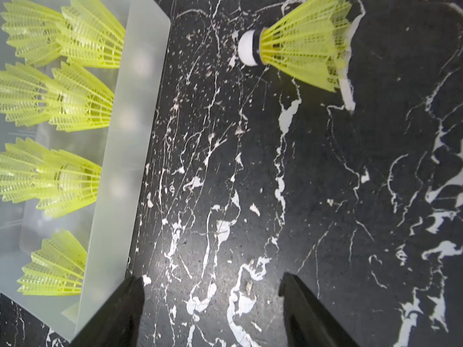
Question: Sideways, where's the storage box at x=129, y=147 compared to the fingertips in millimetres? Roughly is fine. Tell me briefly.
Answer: Should be 78mm to the left.

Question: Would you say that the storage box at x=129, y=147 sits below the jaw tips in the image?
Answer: No.

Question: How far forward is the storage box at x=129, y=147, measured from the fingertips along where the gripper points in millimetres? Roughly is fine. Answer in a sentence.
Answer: It's 129mm.

